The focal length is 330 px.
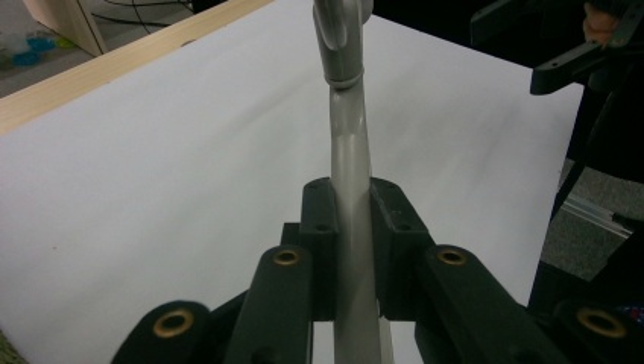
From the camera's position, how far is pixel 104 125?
1.163 ft

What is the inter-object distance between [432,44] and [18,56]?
1.885 m

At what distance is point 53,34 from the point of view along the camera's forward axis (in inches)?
64.31

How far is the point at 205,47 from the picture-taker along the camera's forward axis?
1.532 ft

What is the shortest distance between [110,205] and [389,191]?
0.935ft

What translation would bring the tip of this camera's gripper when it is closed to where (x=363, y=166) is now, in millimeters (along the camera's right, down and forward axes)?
(5, -13, 6)

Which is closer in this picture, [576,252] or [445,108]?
[445,108]

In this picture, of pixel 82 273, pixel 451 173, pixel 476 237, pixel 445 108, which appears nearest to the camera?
pixel 82 273

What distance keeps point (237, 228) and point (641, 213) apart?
4.754ft

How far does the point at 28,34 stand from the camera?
1.608m

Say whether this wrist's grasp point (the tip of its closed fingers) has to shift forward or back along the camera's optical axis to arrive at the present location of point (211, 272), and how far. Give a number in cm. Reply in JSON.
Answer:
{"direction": "forward", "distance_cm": 14.8}

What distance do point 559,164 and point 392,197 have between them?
373 millimetres

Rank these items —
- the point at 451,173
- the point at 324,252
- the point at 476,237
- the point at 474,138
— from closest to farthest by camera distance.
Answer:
the point at 324,252
the point at 476,237
the point at 451,173
the point at 474,138

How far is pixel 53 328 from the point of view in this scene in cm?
22.7

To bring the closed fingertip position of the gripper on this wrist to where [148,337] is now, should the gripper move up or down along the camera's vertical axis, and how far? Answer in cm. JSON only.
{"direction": "down", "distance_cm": 1.8}

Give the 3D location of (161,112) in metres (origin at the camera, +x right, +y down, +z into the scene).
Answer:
(-0.183, -0.079, 0.374)

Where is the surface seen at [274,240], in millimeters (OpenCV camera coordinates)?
(-41, 50, 284)

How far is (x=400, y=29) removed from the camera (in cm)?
54.9

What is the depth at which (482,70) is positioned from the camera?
19.12 inches

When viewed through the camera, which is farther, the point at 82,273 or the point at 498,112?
the point at 498,112

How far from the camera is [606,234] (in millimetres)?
1109

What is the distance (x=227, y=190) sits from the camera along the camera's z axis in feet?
1.026

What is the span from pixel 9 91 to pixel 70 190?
1550mm

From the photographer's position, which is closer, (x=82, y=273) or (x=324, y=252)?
(x=324, y=252)

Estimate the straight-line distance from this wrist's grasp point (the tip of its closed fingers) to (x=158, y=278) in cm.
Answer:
20.8

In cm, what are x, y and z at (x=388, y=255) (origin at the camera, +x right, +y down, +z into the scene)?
(1.6, 1.8, 7.9)

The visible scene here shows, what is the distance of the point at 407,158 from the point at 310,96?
147 millimetres
